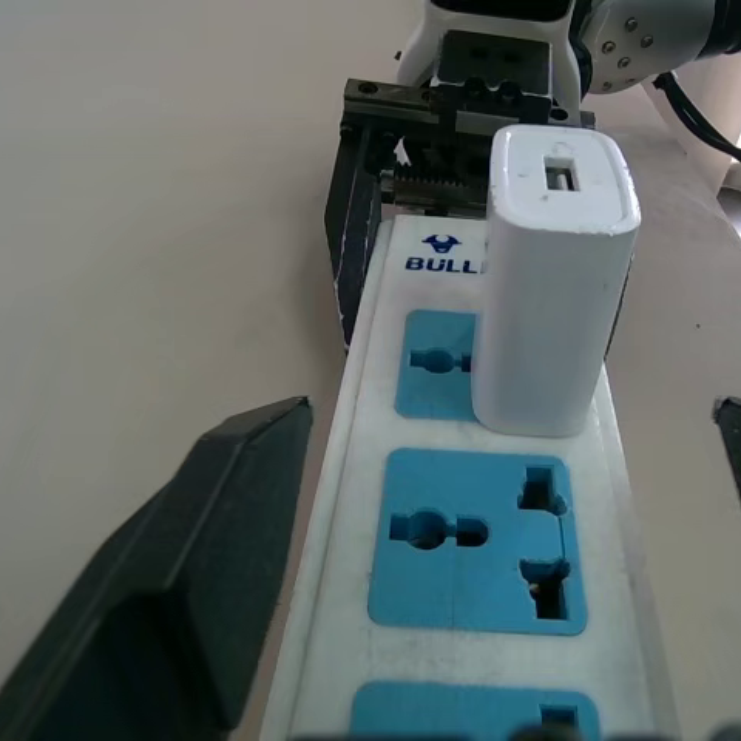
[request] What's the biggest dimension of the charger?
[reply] 5.2 cm
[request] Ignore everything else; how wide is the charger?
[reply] 2.0 cm
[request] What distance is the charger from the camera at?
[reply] 8.7 cm
